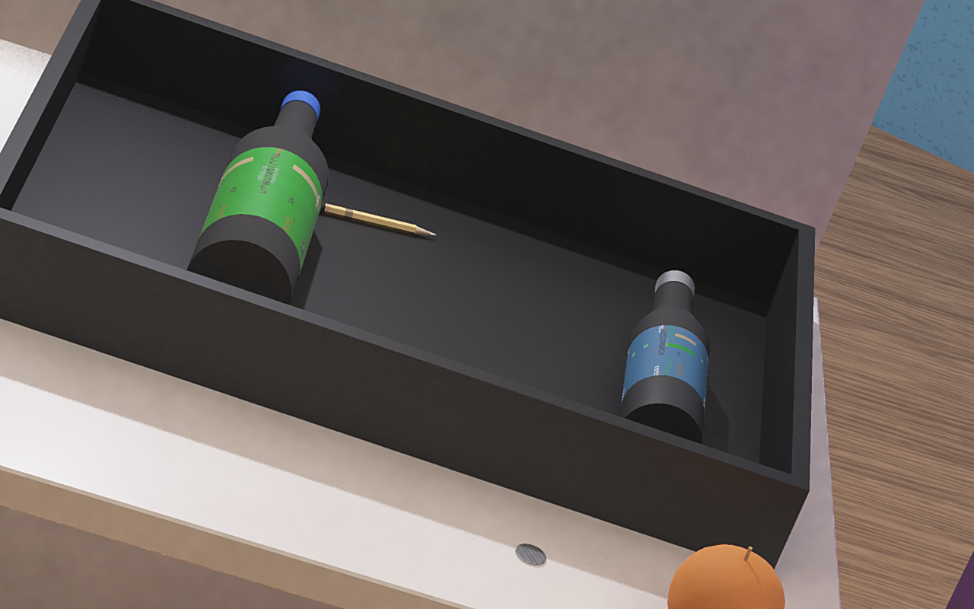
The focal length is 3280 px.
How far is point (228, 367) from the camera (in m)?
2.24
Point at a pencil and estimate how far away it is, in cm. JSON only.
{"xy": [373, 220], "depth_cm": 251.2}
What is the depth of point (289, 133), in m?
2.43
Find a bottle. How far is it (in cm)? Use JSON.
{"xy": [668, 363], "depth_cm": 235.7}
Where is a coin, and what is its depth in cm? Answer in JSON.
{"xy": [530, 554], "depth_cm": 220.0}
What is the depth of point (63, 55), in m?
2.43
